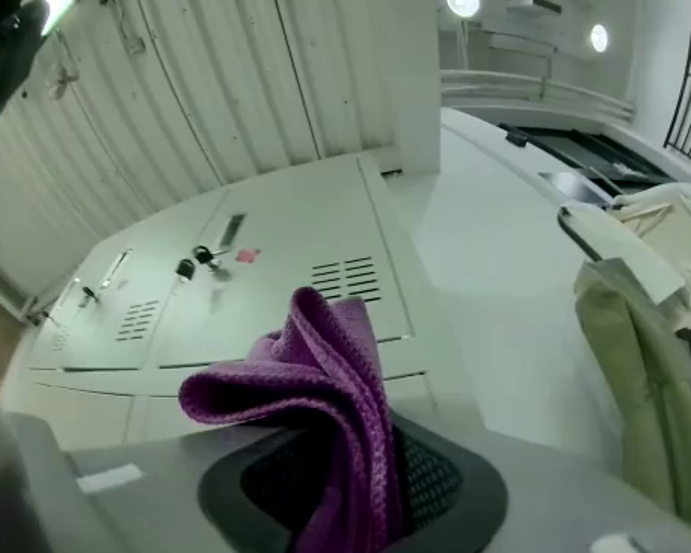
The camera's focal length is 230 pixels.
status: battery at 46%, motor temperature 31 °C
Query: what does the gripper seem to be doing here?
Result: it seems to be holding or moving a folded cloth near some cabinets.
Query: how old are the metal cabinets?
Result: can't tell from a photo
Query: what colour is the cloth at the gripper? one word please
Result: purple
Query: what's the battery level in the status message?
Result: the battery is at 46%.
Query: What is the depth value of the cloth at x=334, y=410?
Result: roughly 7.8cm
